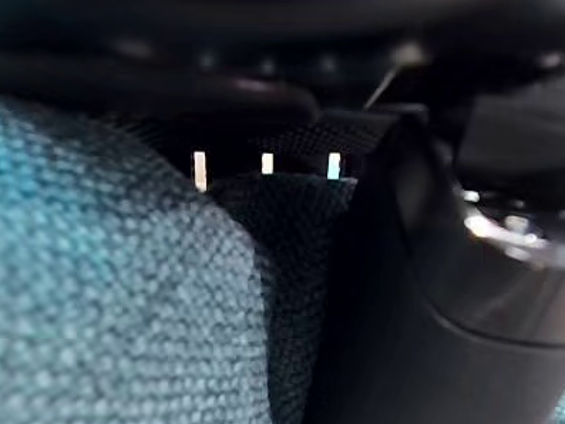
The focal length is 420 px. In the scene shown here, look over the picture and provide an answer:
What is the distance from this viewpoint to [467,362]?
52mm

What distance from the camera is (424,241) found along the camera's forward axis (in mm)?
51

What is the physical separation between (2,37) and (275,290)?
0.045 metres

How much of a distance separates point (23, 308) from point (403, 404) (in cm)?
4.7

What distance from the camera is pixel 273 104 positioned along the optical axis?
62 mm

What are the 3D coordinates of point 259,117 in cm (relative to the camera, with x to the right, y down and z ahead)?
(-0.4, -1.4, 6.5)

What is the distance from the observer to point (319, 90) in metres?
0.061

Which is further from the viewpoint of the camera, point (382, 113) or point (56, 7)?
point (382, 113)

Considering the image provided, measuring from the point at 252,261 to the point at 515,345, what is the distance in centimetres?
3.5

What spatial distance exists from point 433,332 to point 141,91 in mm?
48

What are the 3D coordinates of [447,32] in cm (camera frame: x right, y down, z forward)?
(1.9, -2.1, 5.2)

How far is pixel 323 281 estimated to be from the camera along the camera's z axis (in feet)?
0.207

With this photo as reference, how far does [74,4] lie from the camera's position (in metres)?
0.045

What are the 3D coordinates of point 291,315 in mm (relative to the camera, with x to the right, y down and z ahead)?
(1, 15, 60)

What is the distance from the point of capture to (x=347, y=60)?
0.055m

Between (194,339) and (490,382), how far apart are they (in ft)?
0.123

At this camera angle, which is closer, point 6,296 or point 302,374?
point 6,296

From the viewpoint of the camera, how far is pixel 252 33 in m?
0.050

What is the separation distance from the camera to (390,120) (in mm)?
71
